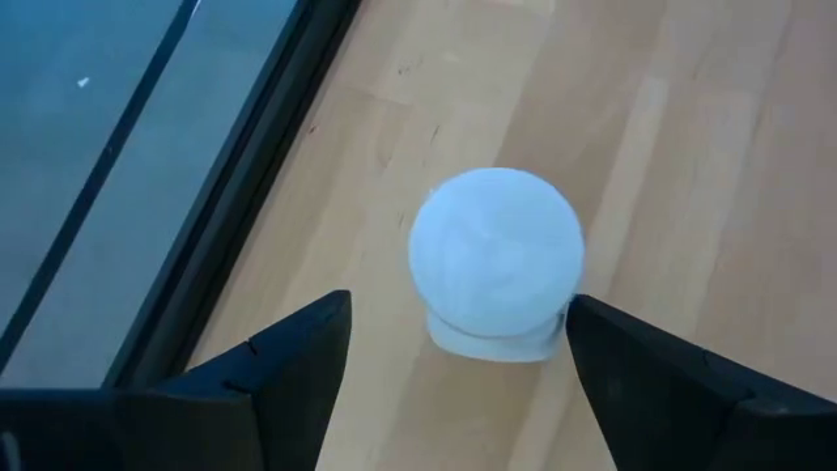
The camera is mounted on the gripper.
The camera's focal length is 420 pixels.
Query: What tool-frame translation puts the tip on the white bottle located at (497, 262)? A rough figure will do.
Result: right by 7 millimetres, then up by 19 millimetres, then back by 10 millimetres
